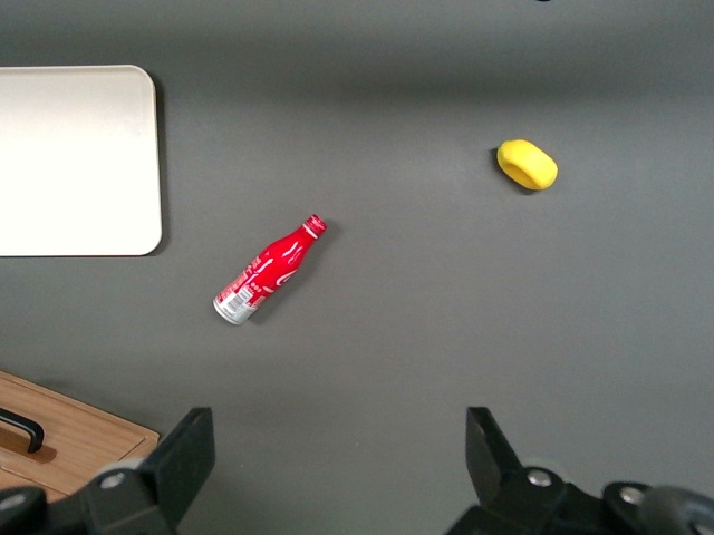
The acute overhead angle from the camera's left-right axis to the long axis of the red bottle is 44 degrees.
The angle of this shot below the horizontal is 86 degrees.
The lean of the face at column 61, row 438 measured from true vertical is 6 degrees.
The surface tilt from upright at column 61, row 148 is 90 degrees.
